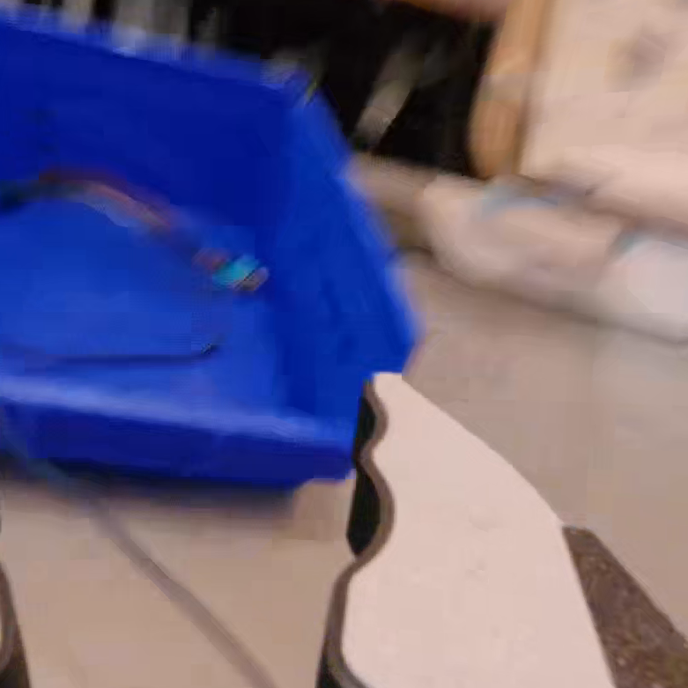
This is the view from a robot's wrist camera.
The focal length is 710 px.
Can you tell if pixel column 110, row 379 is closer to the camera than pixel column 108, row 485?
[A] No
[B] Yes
[A] No
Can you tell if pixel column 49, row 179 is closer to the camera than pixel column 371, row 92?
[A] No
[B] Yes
[B] Yes
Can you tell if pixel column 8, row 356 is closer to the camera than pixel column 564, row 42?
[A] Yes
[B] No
[A] Yes
